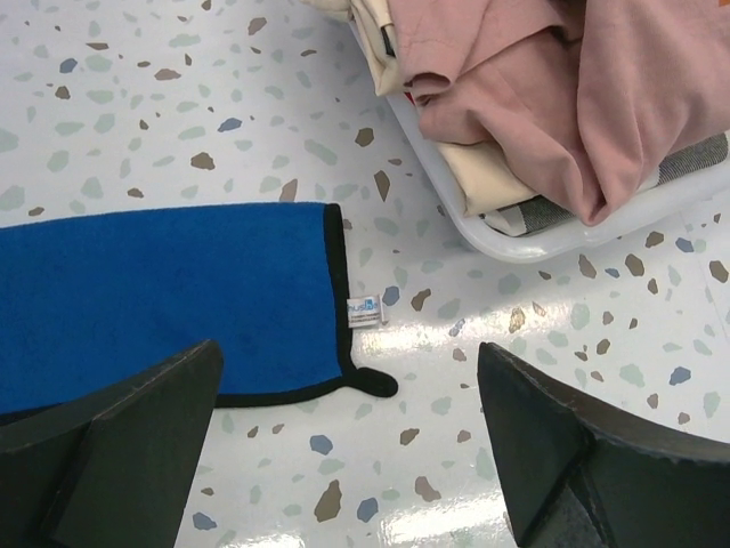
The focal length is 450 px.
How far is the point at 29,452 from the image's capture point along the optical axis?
0.211ft

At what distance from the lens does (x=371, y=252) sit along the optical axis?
0.339 meters

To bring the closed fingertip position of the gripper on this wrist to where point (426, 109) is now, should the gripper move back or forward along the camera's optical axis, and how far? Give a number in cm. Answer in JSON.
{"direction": "forward", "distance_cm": 6.8}

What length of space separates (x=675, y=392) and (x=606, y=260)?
0.356 feet

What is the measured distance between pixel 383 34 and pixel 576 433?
21.6 centimetres

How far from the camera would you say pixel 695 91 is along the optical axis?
19.5 cm

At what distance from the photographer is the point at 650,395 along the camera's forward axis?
324 mm

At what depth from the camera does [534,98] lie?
0.736 feet

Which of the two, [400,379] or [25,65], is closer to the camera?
[400,379]

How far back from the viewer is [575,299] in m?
0.340

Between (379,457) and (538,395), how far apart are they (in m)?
0.227

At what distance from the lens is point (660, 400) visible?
32.3 cm

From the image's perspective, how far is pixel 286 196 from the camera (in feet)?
1.138

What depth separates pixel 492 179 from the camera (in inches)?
8.87

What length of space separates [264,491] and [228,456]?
3.3 centimetres

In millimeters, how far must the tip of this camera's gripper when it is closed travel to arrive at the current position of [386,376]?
163

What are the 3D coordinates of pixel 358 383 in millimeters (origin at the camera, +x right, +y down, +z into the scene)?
(-9, 72, 305)

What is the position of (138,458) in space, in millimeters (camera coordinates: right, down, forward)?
(-50, 39, 94)

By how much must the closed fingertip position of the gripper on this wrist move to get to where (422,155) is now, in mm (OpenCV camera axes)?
(36, -91, 96)

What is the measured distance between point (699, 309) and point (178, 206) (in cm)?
41.4

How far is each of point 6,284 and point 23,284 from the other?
10mm

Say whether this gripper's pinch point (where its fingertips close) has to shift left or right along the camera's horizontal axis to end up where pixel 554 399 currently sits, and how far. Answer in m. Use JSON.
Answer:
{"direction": "right", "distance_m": 0.047}

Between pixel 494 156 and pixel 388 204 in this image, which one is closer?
pixel 494 156

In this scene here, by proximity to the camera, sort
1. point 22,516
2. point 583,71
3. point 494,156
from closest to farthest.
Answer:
point 22,516, point 583,71, point 494,156

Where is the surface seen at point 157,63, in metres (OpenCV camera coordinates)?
(-0.181, -0.181, 0.372)

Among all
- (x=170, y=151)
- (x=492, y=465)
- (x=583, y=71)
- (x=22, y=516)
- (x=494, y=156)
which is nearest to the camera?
(x=22, y=516)

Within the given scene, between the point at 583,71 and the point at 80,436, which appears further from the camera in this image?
the point at 583,71
